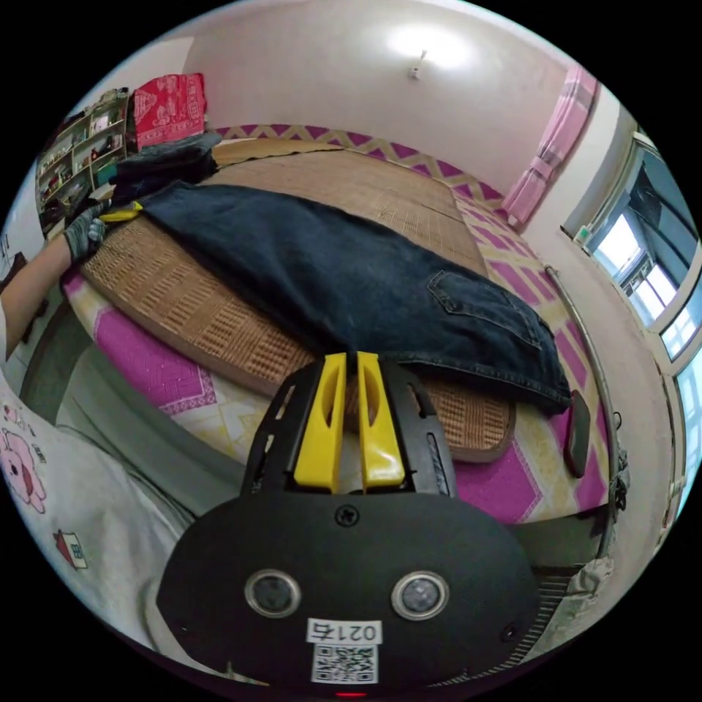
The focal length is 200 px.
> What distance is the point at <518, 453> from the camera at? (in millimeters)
201mm
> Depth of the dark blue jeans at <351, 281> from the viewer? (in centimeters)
25.6cm
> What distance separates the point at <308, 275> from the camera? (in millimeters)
238mm
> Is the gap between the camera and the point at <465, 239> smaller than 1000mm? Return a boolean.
True
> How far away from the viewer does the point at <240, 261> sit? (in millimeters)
220mm
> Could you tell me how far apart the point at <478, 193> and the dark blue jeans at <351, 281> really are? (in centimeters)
200.7cm
